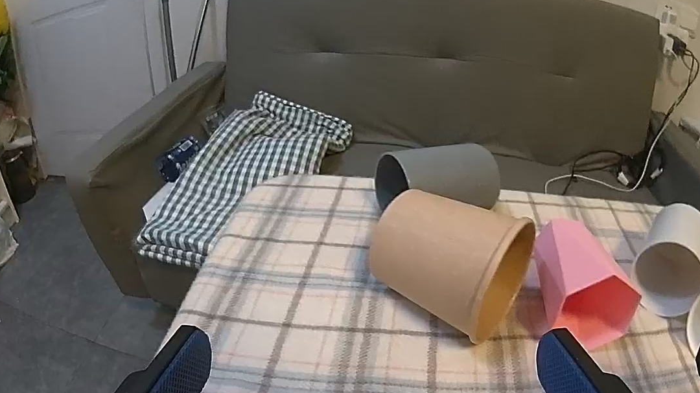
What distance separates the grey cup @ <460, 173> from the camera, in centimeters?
33.5

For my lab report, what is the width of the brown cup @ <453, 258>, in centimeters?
7.2

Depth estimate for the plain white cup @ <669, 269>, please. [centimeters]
28.7

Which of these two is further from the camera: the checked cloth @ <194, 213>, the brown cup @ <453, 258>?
checked cloth

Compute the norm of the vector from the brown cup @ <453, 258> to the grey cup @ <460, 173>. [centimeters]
12.9

